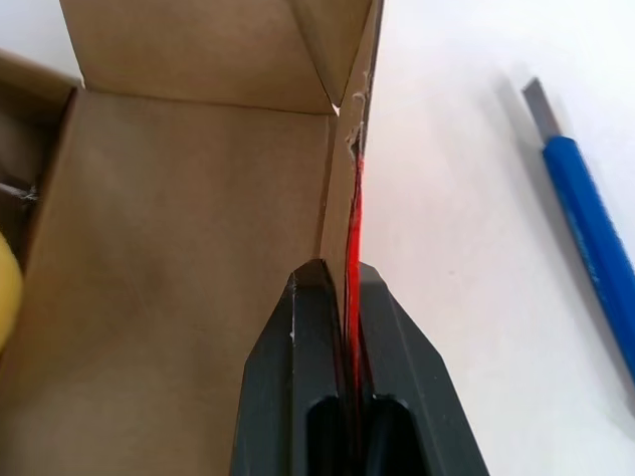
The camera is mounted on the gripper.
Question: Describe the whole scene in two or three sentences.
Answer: A dark gripper is closed around the upright edge of an open brown cardboard box, with a bright red strip running along that edge. To the right, a blue-handled tool with a metal blade lies on a white surface. Part of something yellow shows at the left edge of the view.

Question: Give me the depth of pixel (294, 165). (Unit: inches)
Answer: 5.6 inches

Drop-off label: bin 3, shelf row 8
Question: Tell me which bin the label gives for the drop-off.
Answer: The label gives bin 3.

Question: Depth of pixel (235, 81) from the viewer in inches?
Answer: 5.4 inches

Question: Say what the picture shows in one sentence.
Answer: The picture shows a dark gripper pinching the edge of a brown cardboard box, with a blue-handled blade lying on a white surface nearby.

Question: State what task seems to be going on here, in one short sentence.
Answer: The gripper seems to be holding the edge of a cardboard box's side.

